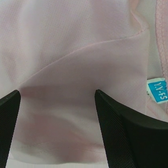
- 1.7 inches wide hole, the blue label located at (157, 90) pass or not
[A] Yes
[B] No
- [A]
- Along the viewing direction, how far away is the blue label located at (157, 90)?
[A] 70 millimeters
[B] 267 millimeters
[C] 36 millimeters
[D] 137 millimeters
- [D]
